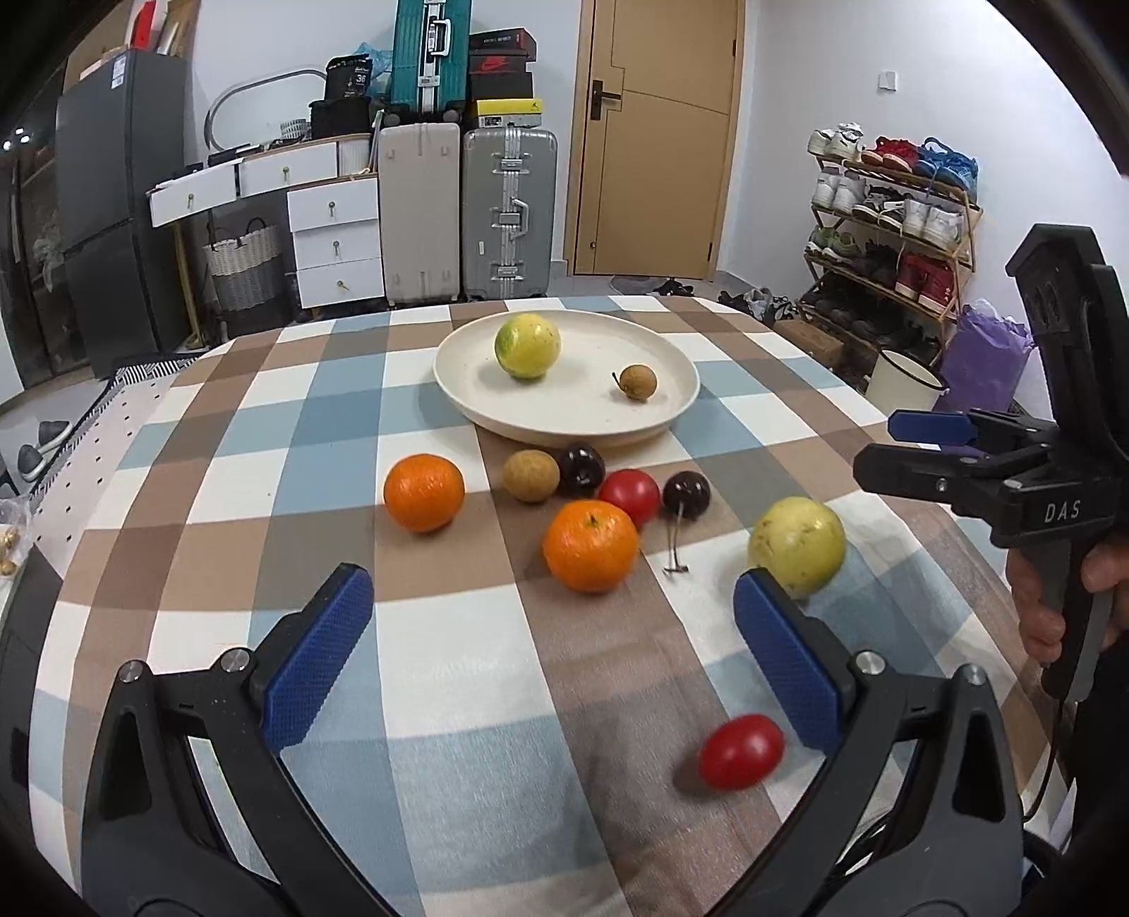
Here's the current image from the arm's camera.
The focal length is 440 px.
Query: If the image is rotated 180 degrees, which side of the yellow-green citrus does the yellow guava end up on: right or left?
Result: left
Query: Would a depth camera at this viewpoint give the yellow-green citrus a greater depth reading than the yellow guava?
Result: yes
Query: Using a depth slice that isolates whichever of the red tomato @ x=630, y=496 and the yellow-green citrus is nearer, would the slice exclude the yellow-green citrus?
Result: yes
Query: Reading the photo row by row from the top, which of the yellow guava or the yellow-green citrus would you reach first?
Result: the yellow-green citrus
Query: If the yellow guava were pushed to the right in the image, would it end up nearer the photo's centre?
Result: no
